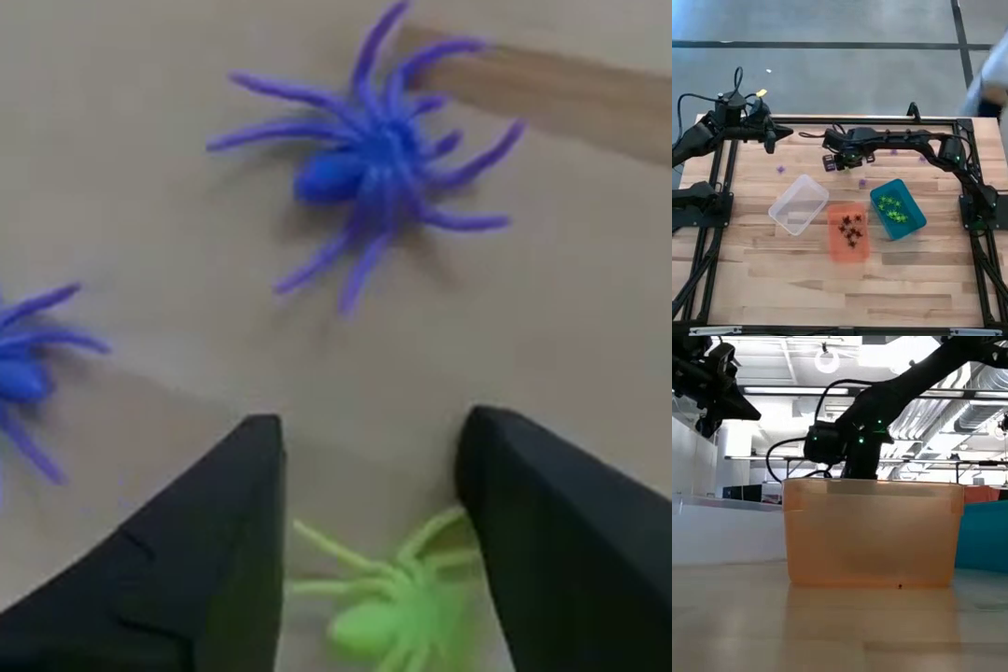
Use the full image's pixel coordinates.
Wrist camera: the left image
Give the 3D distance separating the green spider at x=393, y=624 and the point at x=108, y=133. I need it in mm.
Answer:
71 mm
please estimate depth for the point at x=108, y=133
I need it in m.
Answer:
0.106 m
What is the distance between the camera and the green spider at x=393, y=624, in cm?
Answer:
11.6 cm
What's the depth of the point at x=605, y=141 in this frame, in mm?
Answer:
101 mm
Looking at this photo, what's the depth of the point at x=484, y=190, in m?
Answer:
0.104 m
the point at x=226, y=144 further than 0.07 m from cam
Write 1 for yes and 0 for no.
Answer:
1
